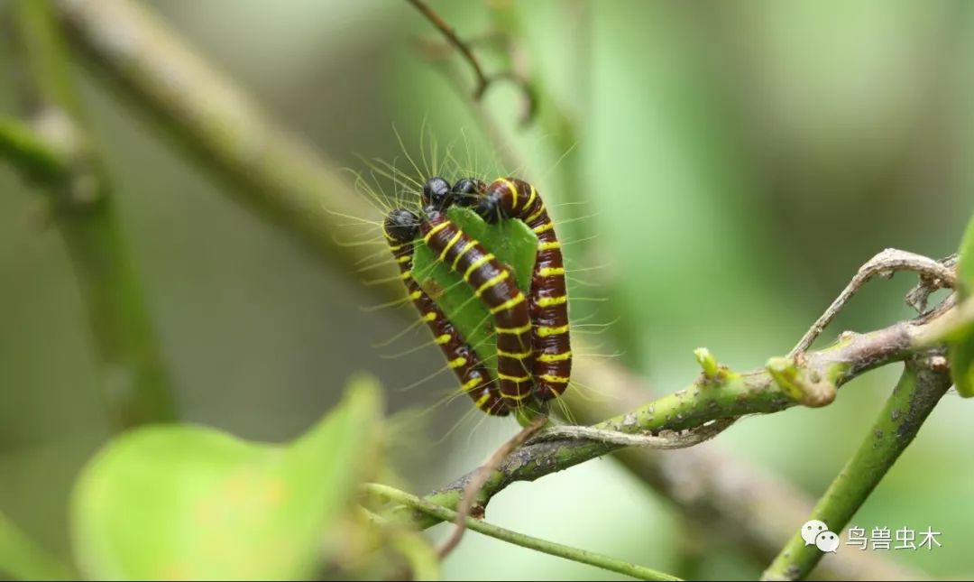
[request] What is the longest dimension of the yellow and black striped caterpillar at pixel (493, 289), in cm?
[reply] About 2.4 centimetres
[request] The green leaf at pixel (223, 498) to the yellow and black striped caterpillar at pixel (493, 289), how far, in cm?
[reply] About 3.6 centimetres
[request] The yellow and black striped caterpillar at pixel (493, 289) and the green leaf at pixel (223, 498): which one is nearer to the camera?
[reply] The green leaf
